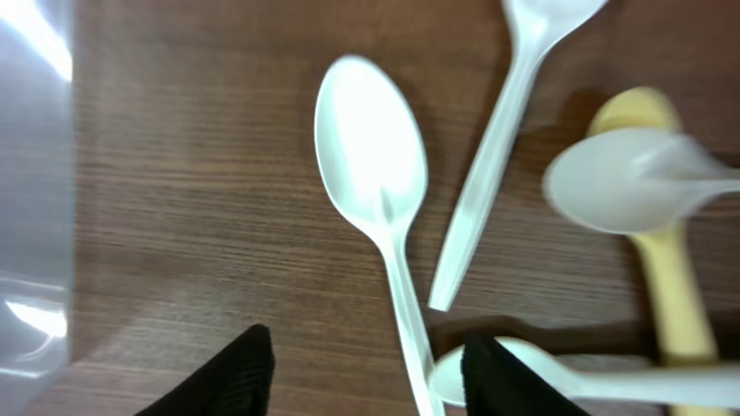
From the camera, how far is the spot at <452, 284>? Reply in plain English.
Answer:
Estimated at 15.2 centimetres.
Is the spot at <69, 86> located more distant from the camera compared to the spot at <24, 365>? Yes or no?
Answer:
no
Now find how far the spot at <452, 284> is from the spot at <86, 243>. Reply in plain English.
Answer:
It comes to 15.1 centimetres.
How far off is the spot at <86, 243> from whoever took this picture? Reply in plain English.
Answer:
It's 15.3 centimetres away.
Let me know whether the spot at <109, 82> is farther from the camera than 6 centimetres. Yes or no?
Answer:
yes
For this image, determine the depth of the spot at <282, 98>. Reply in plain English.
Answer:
I'd estimate 14.0 centimetres.
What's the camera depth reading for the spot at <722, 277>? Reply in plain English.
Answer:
15.1 centimetres, roughly.
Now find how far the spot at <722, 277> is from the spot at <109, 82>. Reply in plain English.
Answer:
It comes to 25.4 centimetres.
